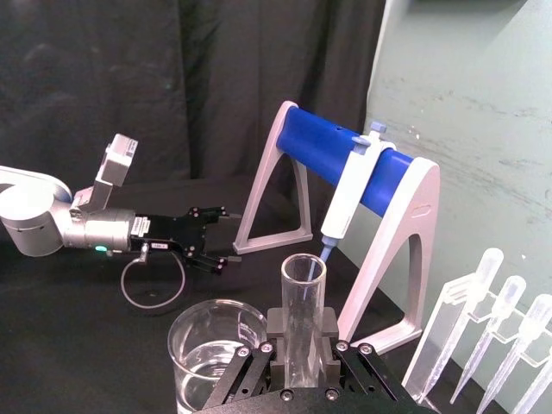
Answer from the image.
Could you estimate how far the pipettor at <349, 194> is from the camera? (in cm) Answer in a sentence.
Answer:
I'd estimate 37.8 cm.
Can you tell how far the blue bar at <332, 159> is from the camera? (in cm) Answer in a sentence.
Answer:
It's roughly 44.5 cm from the lens.
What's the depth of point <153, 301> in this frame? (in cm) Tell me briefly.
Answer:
50.2 cm.
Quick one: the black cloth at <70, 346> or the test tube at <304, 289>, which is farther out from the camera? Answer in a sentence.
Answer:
The farther one is the black cloth.
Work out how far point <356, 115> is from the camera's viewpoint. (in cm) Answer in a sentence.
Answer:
That's 97.0 cm.
